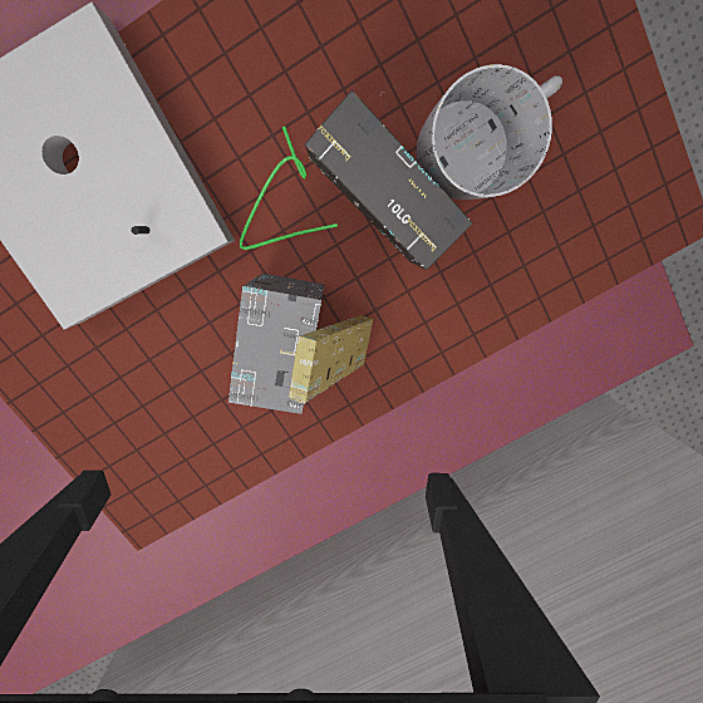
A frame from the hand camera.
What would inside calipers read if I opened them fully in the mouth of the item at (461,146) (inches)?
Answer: 3 inches.
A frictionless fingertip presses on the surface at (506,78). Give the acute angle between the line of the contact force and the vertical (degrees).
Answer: 90°.
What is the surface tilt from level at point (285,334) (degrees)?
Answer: 0°.
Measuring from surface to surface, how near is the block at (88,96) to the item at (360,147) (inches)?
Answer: 4 inches.
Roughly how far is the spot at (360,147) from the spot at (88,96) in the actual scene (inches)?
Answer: 9 inches.
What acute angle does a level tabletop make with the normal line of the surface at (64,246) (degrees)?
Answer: 90°.
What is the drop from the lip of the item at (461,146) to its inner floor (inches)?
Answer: 3 inches.
